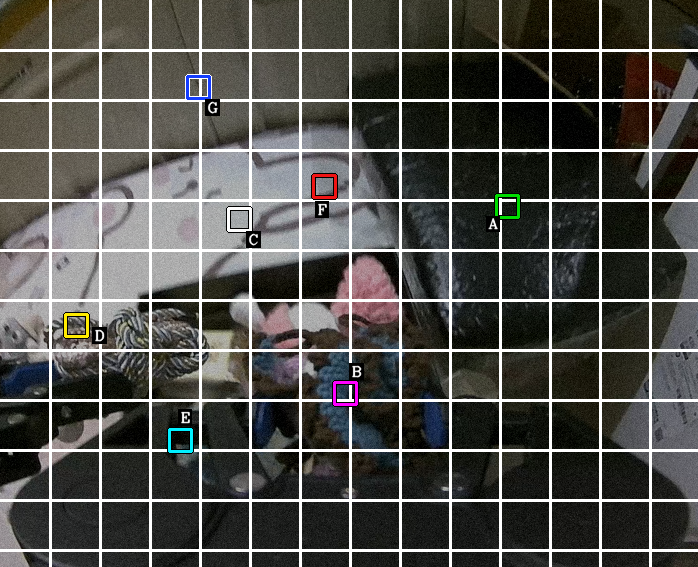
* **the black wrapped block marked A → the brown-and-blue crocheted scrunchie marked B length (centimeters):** 19.9
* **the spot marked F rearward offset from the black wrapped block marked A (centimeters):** 14.4
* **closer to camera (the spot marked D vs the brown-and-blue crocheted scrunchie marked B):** brown-and-blue crocheted scrunchie marked B
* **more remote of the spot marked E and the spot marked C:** spot marked C
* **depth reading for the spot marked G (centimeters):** 36.7
